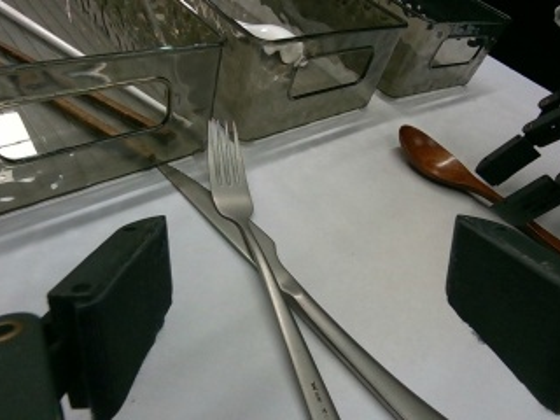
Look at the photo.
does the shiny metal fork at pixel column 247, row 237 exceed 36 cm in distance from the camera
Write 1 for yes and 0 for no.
0
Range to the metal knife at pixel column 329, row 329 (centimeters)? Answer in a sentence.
The distance between the lens and the metal knife at pixel column 329, row 329 is 18.5 cm.
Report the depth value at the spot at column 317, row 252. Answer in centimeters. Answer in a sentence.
In camera coordinates, the spot at column 317, row 252 has a depth of 22.1 cm.
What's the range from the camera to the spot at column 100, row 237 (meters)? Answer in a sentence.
The camera is separated from the spot at column 100, row 237 by 0.193 m.
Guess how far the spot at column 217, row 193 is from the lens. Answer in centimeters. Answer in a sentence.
The spot at column 217, row 193 is at a depth of 22.8 cm.
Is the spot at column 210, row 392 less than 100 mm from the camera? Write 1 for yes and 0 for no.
0
